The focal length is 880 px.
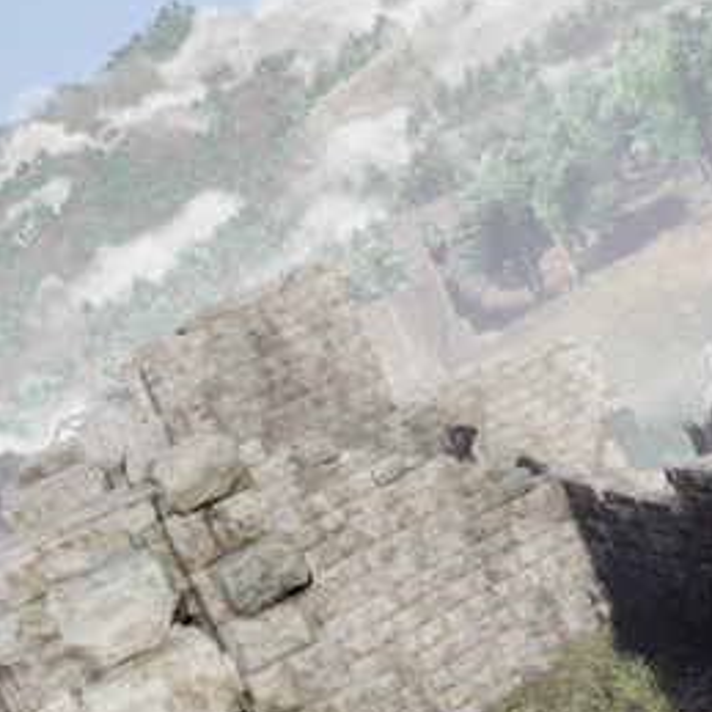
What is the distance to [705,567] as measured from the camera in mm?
14701

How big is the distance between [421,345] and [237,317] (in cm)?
3283

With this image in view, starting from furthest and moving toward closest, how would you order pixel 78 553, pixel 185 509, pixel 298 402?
pixel 298 402
pixel 185 509
pixel 78 553

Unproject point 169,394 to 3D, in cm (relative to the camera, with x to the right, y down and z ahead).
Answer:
(-578, 130, 2643)

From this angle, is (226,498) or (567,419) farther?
(567,419)

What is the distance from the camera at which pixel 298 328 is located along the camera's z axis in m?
21.7

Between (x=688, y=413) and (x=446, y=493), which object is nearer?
(x=446, y=493)

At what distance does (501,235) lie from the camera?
213 ft

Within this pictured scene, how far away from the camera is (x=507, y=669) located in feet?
57.8

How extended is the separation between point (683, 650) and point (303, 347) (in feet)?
35.0

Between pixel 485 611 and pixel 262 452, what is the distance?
5646 mm

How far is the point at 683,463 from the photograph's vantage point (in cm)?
1461

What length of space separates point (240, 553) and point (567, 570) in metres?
13.0

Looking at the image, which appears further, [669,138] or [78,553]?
[669,138]

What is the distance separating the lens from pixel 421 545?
56.5 ft

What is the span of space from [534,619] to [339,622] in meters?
4.23

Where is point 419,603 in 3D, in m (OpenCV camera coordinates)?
(1.20, 4.96, 17.08)

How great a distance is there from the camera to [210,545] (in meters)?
6.75

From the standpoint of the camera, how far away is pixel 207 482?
678 centimetres

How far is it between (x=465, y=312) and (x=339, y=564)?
63396 mm

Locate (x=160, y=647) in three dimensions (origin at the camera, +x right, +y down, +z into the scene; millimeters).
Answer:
(-1140, 1708, 4847)

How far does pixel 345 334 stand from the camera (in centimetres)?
2191

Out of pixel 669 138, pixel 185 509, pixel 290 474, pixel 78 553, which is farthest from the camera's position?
pixel 669 138
